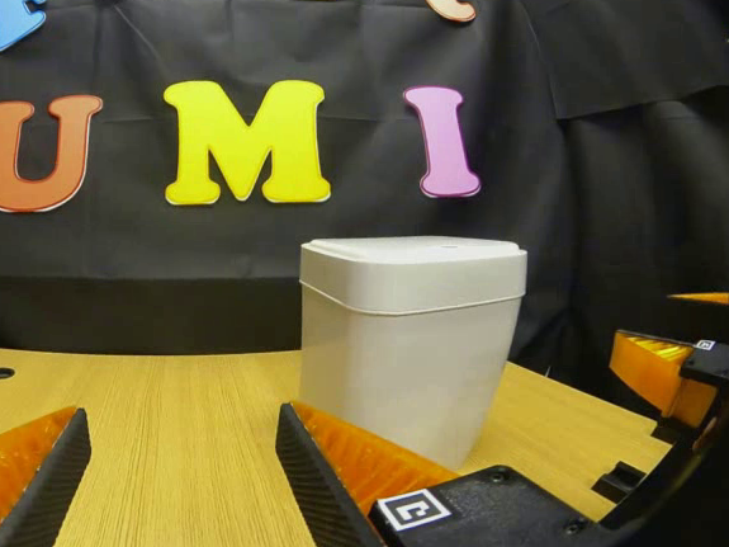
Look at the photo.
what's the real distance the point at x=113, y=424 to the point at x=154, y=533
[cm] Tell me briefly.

22.1 centimetres

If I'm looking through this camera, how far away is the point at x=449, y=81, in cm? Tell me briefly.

Close to 91.3 centimetres.

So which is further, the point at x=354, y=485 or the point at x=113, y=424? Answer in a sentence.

I think the point at x=113, y=424.

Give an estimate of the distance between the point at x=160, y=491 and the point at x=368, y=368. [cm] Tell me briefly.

Just about 24.3 centimetres.

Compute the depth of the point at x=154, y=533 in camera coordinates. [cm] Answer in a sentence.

The point at x=154, y=533 sits about 24.8 centimetres away.

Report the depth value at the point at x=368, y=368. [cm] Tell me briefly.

31.2 centimetres from the camera.

